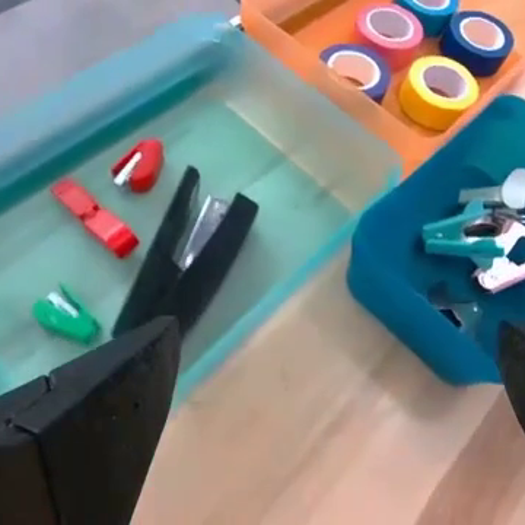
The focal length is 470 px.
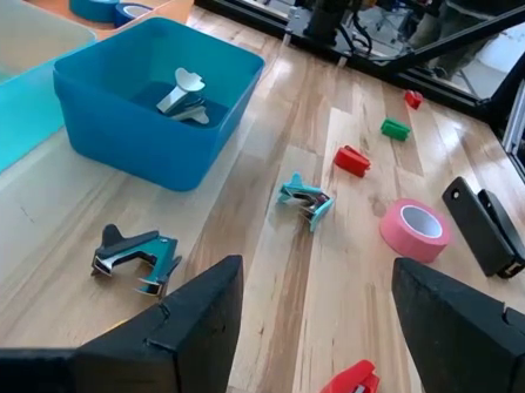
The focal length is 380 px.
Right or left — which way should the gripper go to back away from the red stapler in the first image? right
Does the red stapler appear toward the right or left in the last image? right
